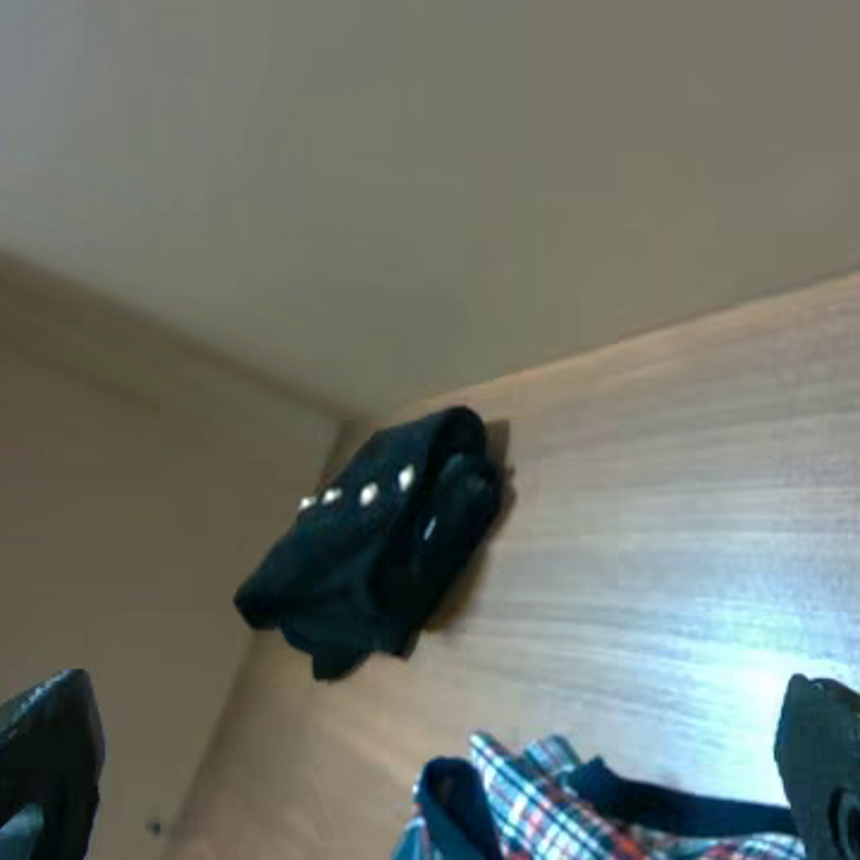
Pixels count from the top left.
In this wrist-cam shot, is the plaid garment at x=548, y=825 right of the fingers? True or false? True.
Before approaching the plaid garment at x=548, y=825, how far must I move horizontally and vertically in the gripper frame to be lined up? Right: 3.8 cm; down: 22.6 cm.
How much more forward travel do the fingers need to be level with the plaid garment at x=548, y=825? About 16.3 cm.
